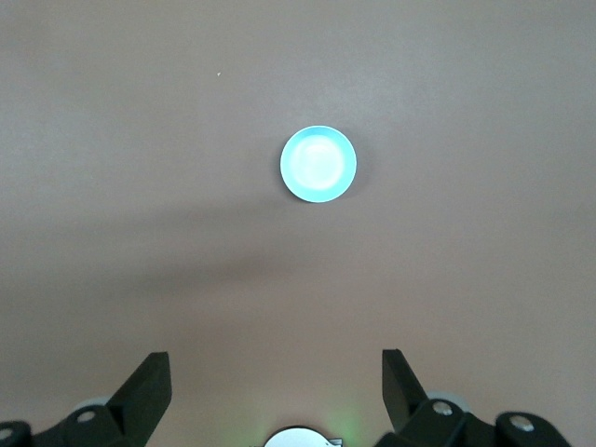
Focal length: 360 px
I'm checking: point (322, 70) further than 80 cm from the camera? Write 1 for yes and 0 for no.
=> 0
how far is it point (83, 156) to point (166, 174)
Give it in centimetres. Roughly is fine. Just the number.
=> 14
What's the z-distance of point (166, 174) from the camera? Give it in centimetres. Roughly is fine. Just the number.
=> 61
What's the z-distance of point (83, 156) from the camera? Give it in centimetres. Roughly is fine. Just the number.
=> 60
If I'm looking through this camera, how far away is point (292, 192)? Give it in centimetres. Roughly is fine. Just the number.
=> 59
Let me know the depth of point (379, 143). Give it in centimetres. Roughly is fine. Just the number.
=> 60
